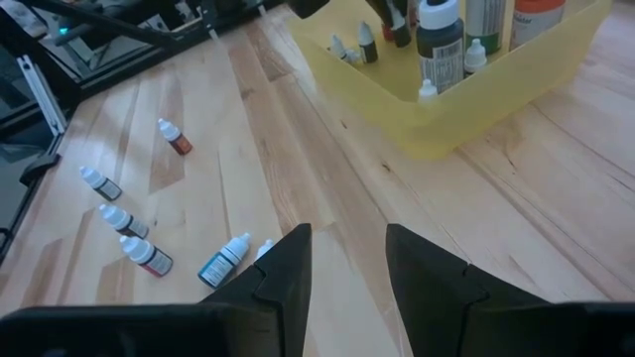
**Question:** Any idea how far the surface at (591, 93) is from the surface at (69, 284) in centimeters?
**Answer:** My estimate is 48.9 cm.

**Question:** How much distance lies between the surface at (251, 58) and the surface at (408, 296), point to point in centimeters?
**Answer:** approx 50.6 cm

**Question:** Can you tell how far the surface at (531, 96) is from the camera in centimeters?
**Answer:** It's 26.5 cm away.

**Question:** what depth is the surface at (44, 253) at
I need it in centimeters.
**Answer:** Maybe 34.9 cm.

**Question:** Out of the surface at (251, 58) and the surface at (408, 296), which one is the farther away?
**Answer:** Looks like the surface at (251, 58).

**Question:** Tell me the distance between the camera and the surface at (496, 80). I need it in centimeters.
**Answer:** About 22.9 cm from the camera.

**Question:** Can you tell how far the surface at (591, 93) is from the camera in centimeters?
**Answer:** The surface at (591, 93) sits about 25.8 cm away.

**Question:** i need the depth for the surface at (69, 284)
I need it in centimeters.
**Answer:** Roughly 30.4 cm.

